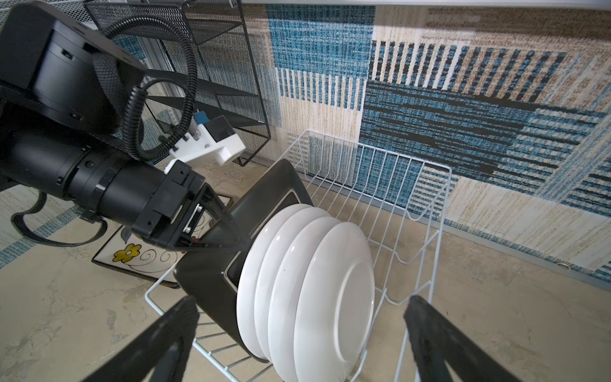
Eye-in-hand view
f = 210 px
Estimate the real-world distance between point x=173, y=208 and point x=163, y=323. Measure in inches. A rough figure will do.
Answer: Approximately 5 inches.
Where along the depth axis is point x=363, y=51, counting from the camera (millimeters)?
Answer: Point x=363, y=51 sits about 382 millimeters away.
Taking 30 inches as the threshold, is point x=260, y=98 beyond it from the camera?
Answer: No
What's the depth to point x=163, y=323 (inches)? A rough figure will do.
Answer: Roughly 3 inches.
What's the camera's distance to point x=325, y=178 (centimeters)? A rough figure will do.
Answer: About 57 centimeters from the camera.
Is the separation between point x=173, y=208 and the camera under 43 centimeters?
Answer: Yes
